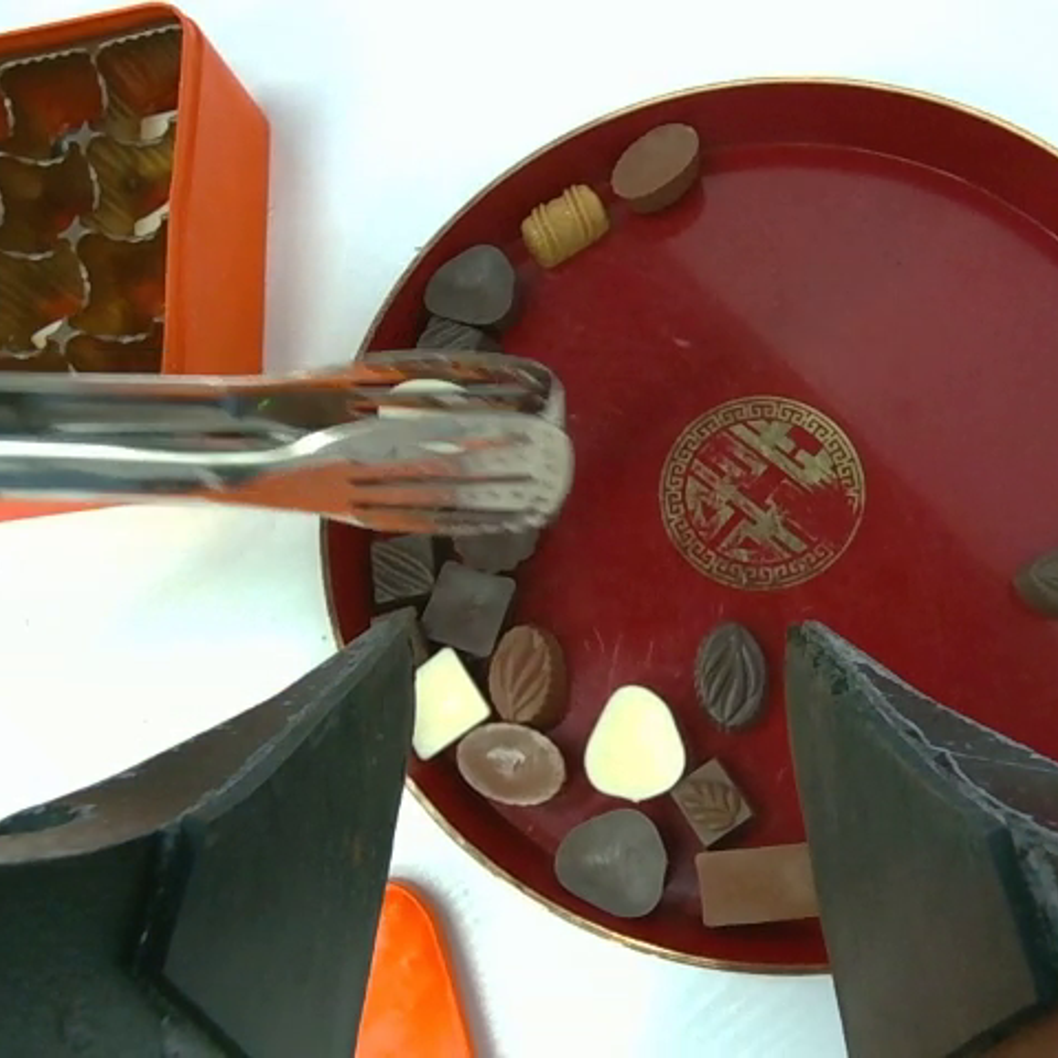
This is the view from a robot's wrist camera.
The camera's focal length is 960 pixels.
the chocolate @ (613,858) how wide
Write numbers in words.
three centimetres
